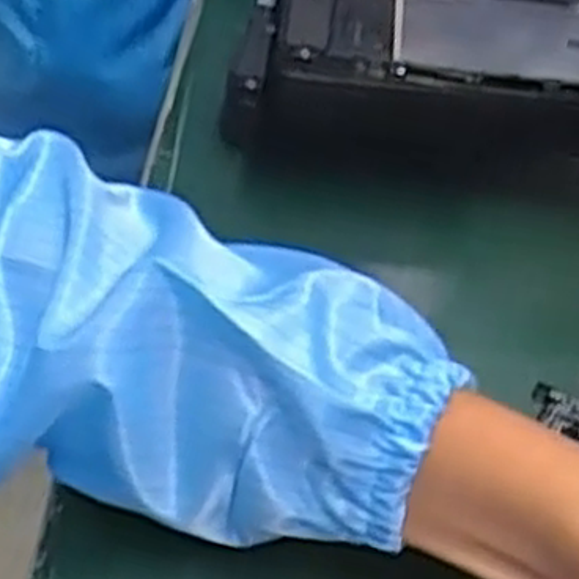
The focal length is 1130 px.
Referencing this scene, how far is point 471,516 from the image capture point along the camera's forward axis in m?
0.298

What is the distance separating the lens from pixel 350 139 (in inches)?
18.18

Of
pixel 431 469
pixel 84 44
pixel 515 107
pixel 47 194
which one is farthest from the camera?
pixel 84 44

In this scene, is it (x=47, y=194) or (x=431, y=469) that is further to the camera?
(x=47, y=194)

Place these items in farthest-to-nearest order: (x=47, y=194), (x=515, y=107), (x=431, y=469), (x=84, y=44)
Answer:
1. (x=84, y=44)
2. (x=515, y=107)
3. (x=47, y=194)
4. (x=431, y=469)

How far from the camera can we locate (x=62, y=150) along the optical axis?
0.361 metres

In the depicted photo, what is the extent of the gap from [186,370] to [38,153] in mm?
92

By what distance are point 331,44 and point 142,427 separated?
7.59 inches

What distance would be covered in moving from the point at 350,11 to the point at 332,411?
0.214 m

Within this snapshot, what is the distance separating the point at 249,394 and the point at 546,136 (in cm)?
19.9

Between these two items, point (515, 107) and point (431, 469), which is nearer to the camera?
point (431, 469)

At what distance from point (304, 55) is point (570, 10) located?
12.0cm

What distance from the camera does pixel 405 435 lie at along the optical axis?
300 mm

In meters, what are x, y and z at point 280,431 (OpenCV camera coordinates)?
(-0.002, 0.040, 0.314)

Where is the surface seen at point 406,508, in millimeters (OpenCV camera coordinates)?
(32, 60, 308)

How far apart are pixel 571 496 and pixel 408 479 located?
44 millimetres

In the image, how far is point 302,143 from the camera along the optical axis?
0.474 meters

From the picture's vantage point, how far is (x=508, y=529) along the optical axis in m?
0.292

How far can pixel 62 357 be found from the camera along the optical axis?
305mm

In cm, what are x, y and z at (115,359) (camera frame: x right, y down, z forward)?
(-4.7, 1.9, 30.4)

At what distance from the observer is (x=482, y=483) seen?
0.961 feet

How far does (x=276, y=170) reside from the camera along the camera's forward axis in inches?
19.37

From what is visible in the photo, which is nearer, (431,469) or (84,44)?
(431,469)
